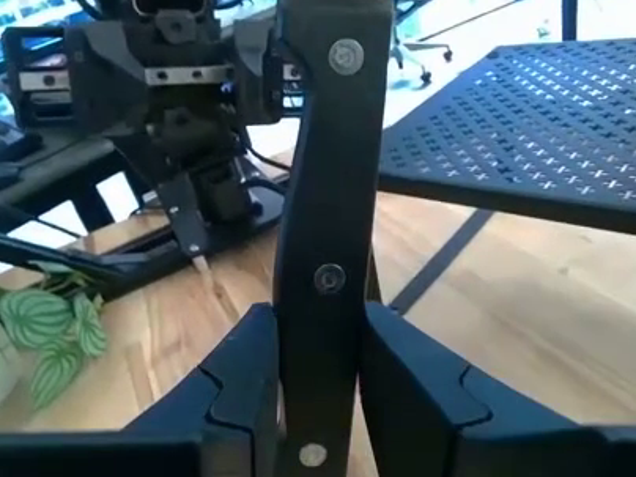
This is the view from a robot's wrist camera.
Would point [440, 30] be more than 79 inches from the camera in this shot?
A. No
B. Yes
B.
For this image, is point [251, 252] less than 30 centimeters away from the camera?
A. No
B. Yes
A.
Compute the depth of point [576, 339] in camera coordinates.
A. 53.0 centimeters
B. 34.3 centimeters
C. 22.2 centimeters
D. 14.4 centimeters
B.
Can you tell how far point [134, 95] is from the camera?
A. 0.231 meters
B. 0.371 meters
A.
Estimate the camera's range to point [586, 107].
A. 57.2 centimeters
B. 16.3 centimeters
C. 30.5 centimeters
C.
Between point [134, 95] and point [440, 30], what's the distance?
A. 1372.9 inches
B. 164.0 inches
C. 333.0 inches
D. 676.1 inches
B.
